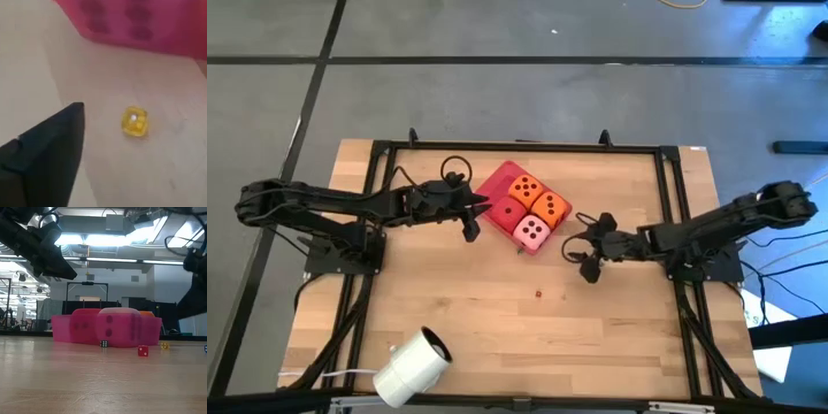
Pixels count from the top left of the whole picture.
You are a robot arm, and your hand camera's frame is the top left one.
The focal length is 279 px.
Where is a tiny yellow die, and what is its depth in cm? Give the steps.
Location: (133, 121)
Opposite edges: (134, 107), (134, 136)
Size in pixels = 136 − 107 = 29 px
True size ≈ 1.8 cm
Depth = focal length × true size / size in pixels = 279 × 1.8 / 29 = 17.3 cm
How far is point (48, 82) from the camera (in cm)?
19.7
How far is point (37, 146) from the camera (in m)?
0.070
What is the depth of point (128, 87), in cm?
18.9
